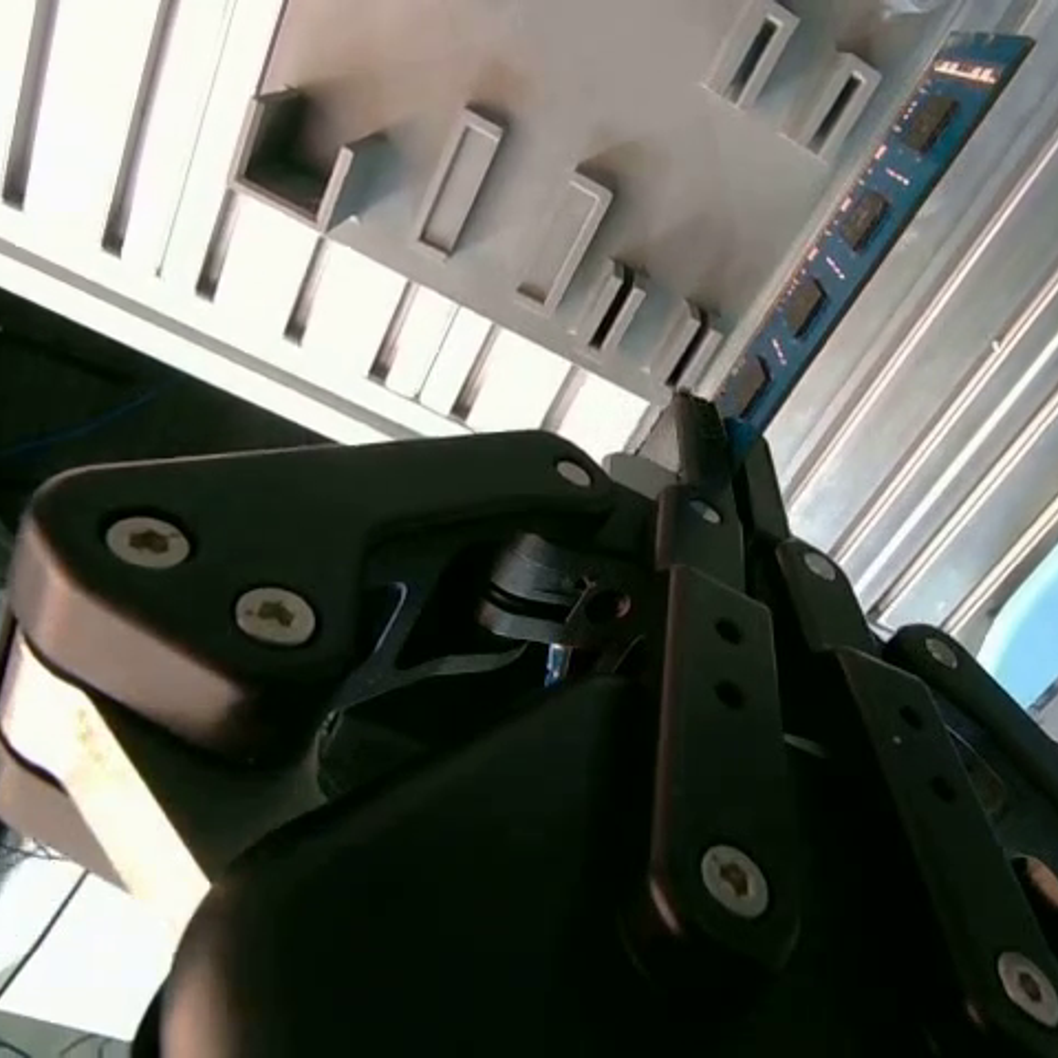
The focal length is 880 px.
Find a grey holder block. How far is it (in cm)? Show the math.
Location: (470, 148)
Endpoints: (427, 247), (484, 119)
Apparent span = √((484 - 427)² + (247 - 119)²) = 140 px
Actual span ≈ 5.5 cm
Depth = focal length · actual span / apparent span = 880 · 5.5 / 140 = 34.6 cm
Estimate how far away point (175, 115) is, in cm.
33.9
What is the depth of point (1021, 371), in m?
0.394
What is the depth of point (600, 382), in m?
0.394
